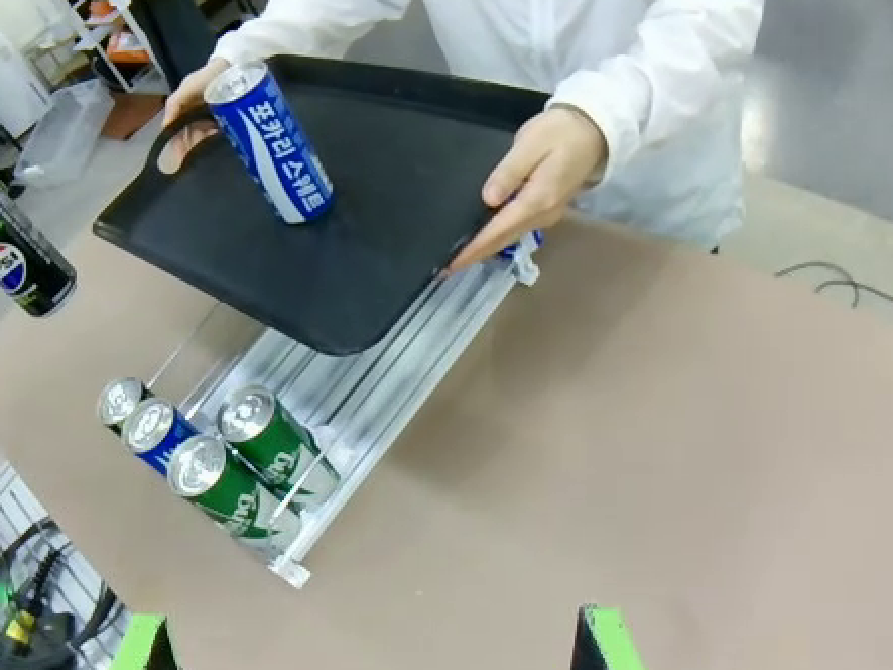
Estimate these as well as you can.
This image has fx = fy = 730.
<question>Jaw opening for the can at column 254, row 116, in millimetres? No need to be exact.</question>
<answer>Approximately 52 mm</answer>
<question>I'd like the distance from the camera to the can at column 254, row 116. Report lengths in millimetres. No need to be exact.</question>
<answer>Approximately 517 mm</answer>
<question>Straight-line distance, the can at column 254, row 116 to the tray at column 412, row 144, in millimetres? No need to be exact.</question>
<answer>Approximately 155 mm</answer>
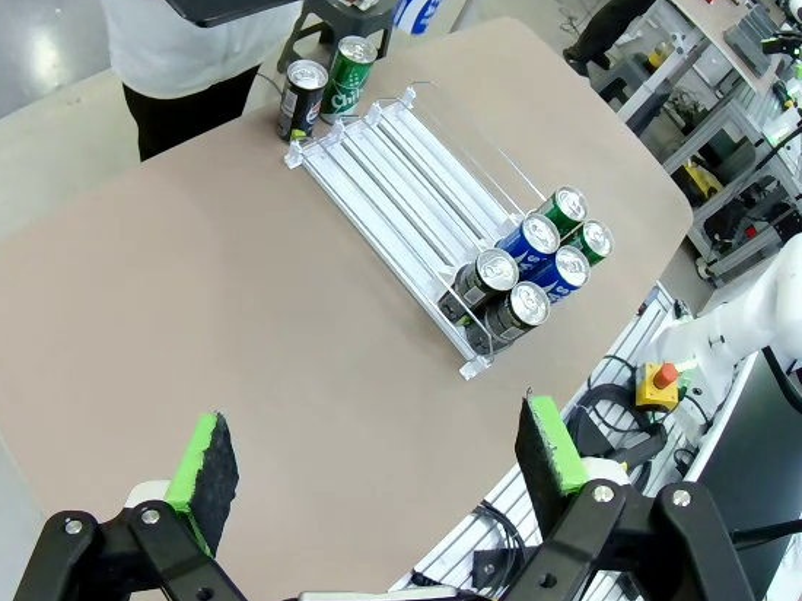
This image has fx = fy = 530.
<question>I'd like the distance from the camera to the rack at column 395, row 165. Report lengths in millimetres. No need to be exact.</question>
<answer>Approximately 745 mm</answer>
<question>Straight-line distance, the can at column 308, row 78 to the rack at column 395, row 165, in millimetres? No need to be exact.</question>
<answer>Approximately 188 mm</answer>
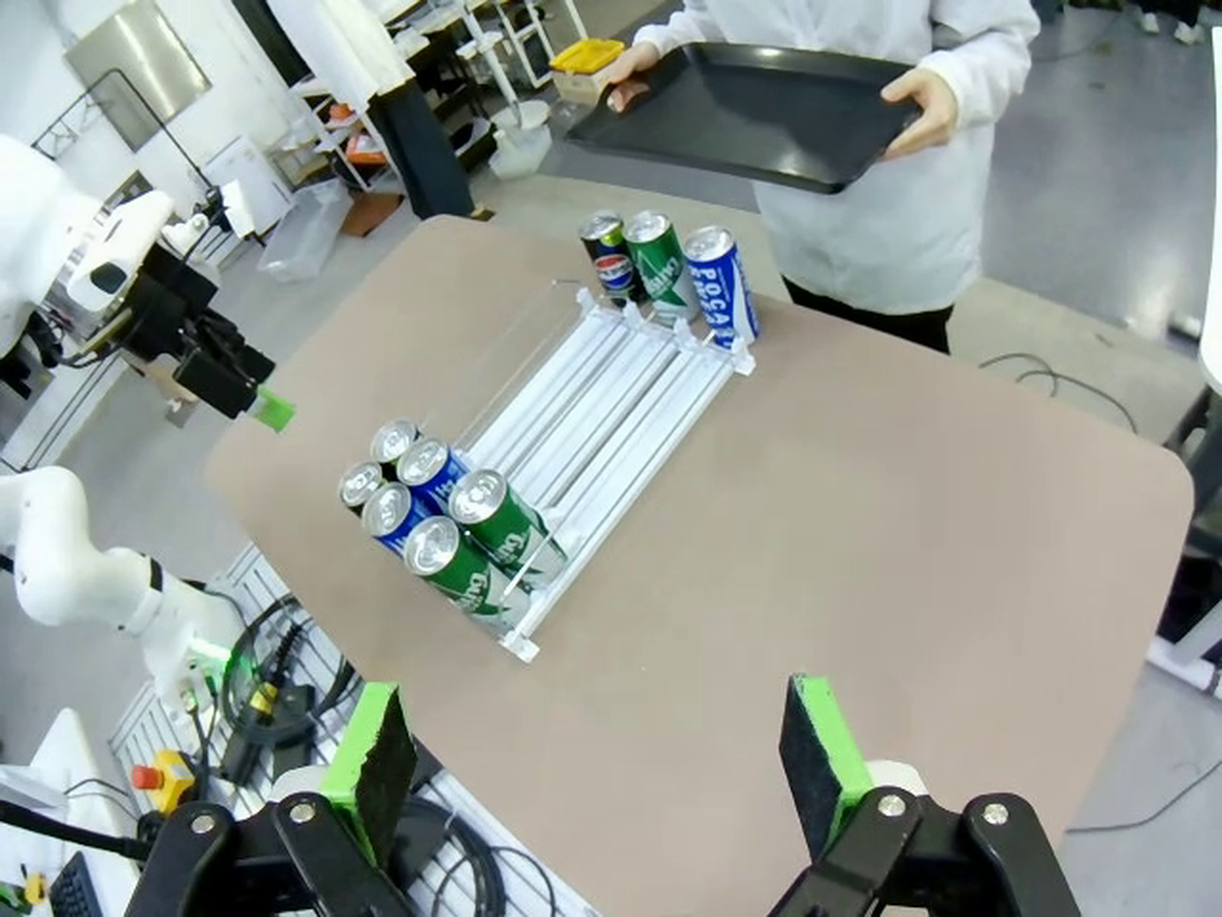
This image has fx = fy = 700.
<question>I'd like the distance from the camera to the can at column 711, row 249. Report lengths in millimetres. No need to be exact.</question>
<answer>Approximately 636 mm</answer>
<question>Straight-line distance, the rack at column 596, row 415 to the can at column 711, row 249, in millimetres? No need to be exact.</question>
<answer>Approximately 215 mm</answer>
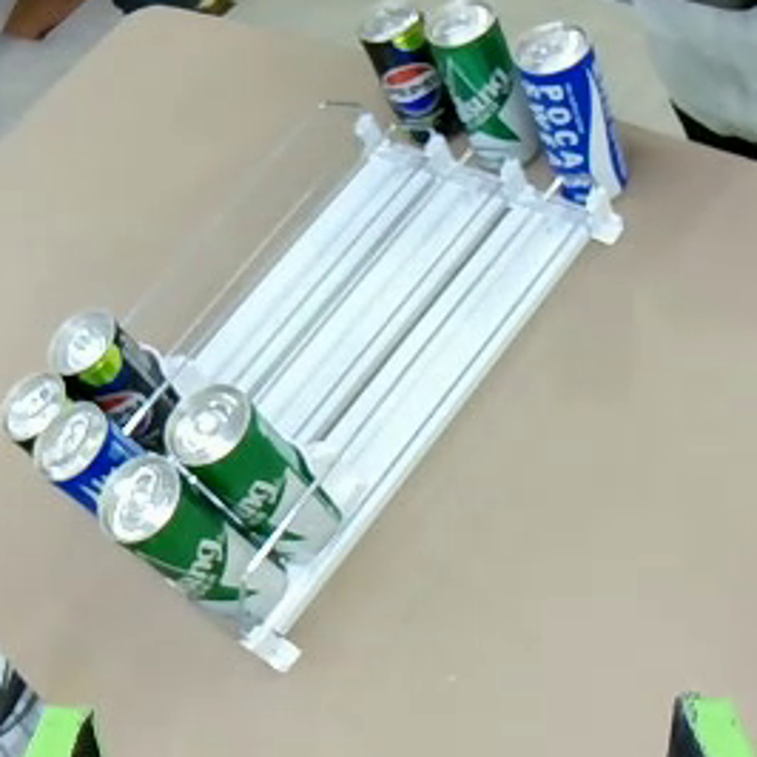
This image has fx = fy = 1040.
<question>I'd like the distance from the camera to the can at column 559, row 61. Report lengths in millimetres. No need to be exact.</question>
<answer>Approximately 632 mm</answer>
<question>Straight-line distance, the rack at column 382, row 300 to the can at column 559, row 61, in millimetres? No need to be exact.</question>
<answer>Approximately 215 mm</answer>
